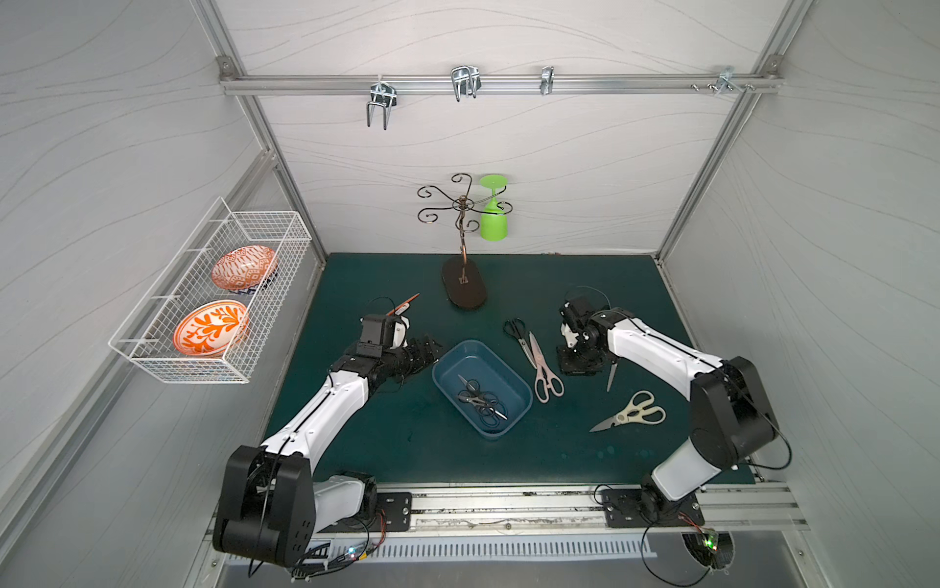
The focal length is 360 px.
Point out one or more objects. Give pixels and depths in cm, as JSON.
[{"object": "black scissors large", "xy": [514, 325], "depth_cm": 104.8}, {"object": "copper cup holder stand", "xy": [464, 280], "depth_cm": 114.7}, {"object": "green plastic goblet", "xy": [493, 220], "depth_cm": 100.7}, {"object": "white wire basket", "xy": [213, 316], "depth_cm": 64.9}, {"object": "red patterned bowl", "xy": [242, 270], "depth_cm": 73.9}, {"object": "aluminium base rail", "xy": [441, 510], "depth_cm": 76.7}]
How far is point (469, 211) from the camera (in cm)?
90.3
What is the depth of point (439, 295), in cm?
112.2
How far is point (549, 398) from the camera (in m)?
0.911
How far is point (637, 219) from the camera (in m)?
1.164
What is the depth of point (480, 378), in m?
0.941
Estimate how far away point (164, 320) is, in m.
0.603
